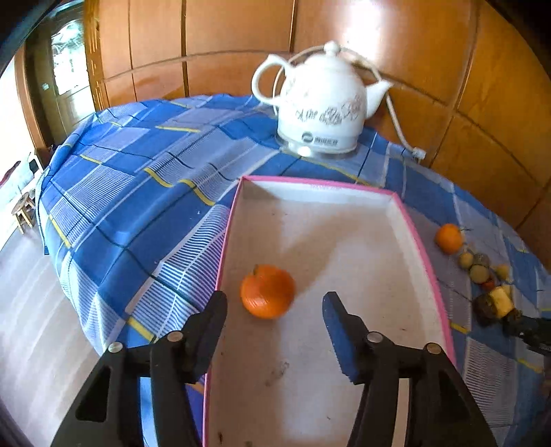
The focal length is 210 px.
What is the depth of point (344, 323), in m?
0.084
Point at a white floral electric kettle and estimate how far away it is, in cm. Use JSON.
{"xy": [324, 103], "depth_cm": 25.2}
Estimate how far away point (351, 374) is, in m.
0.064
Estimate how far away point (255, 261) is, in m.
0.189
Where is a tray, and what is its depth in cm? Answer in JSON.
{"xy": [276, 387], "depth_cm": 12.5}
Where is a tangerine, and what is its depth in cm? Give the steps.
Position in the image: (267, 292)
Edges: (242, 281), (292, 302)
Apparent span = sqrt((292 - 242)^2 + (302 - 281)^2) = 54 px
Actual span: about 3.7 cm
Distance = focal length * actual span / apparent span = 210 * 3.7 / 54 = 14.4 cm
